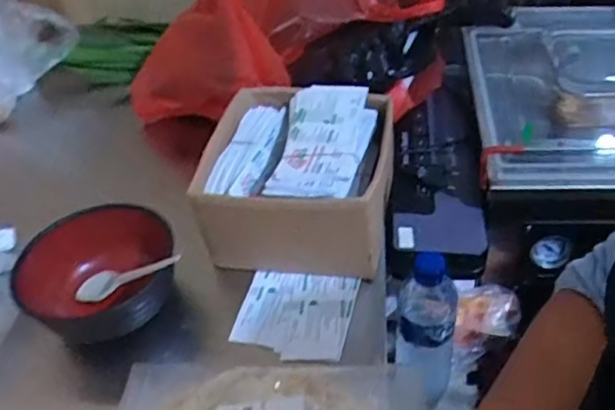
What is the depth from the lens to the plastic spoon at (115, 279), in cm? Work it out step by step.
Opposite edges: (83, 303), (178, 254)
Real span across the view ≈ 10.2 cm
Span in pixels = √((178 - 83)² + (303 - 254)²) = 107 px
Focal length ≈ 600 px
Depth = focal length · real span / span in pixels = 600 · 10.2 / 107 = 57.2 cm
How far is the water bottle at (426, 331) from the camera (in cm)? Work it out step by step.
Opposite edges: (442, 255), (428, 407)
Real span across the view ≈ 17.2 cm
Span in pixels = √((442 - 428)² + (407 - 255)²) = 153 px
Depth = focal length · real span / span in pixels = 600 · 17.2 / 153 = 67.5 cm
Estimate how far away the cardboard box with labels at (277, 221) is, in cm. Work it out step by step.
Opposite edges: (189, 184), (390, 184)
Real span across the view ≈ 22.2 cm
Span in pixels = 390 - 189 = 201 px
Depth = focal length · real span / span in pixels = 600 · 22.2 / 201 = 66.3 cm
